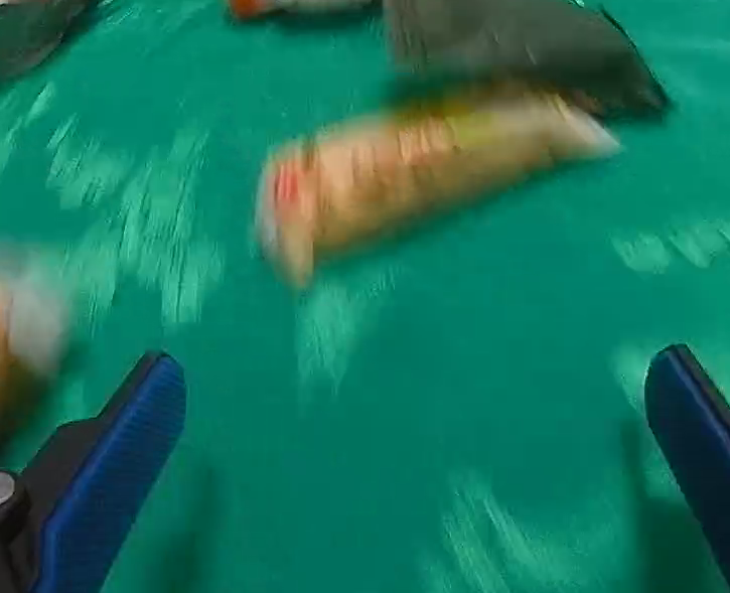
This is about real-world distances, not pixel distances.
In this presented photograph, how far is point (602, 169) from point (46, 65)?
265 millimetres

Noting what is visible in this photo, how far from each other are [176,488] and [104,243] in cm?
9.1

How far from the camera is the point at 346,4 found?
0.699 ft

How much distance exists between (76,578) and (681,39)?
0.705ft

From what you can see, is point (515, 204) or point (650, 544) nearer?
point (650, 544)

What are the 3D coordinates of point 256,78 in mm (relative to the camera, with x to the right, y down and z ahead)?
(-41, -80, 217)

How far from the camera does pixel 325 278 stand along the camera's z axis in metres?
0.167

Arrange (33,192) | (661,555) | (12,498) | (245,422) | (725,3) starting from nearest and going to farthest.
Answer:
(12,498)
(661,555)
(245,422)
(725,3)
(33,192)

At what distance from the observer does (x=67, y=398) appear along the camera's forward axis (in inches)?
6.62

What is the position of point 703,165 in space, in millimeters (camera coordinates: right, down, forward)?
(93, -34, 151)

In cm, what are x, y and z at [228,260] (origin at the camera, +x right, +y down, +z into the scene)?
(-4.0, -1.0, 17.8)

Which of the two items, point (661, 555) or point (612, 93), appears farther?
point (612, 93)

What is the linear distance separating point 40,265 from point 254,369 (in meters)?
0.099

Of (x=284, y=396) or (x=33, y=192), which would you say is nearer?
(x=284, y=396)

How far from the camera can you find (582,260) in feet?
0.488

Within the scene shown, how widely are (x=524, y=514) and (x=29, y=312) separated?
0.453 feet

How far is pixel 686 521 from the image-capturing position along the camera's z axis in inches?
4.42

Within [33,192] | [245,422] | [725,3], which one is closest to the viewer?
[245,422]

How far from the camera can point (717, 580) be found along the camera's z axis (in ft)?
0.341

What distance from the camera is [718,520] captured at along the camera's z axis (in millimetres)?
81

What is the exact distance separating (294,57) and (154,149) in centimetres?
6.2

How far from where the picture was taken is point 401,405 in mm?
144

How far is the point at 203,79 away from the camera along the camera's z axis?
0.226m
